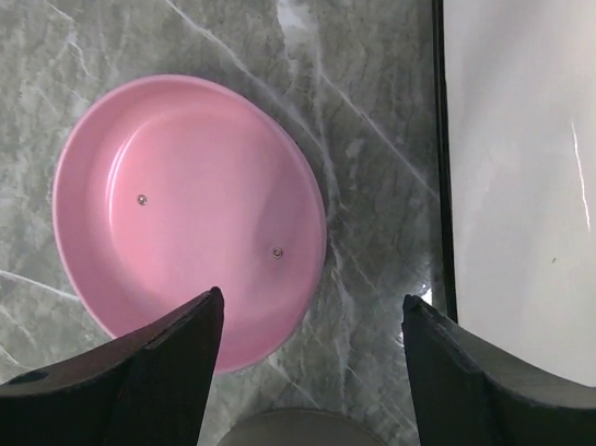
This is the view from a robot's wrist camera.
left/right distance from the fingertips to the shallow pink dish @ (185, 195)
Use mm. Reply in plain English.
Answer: I need to move sideways to line up with the shallow pink dish @ (185, 195), and the move is 56 millimeters left.
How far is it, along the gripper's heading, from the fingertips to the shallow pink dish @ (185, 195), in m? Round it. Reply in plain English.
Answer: The approach-axis offset between the TCP and the shallow pink dish @ (185, 195) is 0.05 meters.
